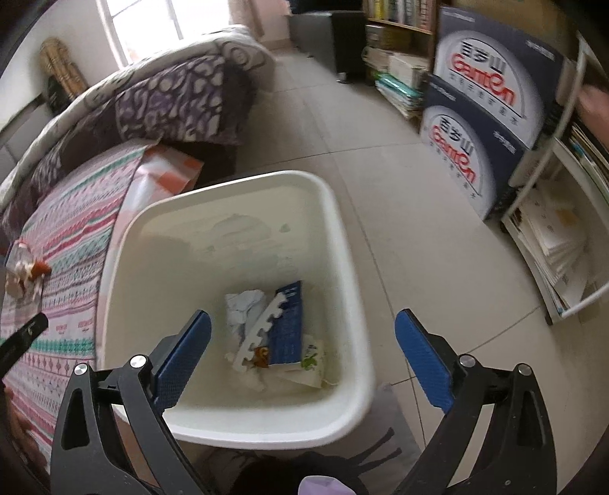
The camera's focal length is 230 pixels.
the surface at <433, 204> depth estimate:
0.504 m
more distant of the surface at <301, 96> / the surface at <418, 264>:
the surface at <301, 96>
camera range to the surface at <432, 141>:
0.579 m
direct distance the surface at <432, 141>–the surface at <480, 168>:
0.213 m
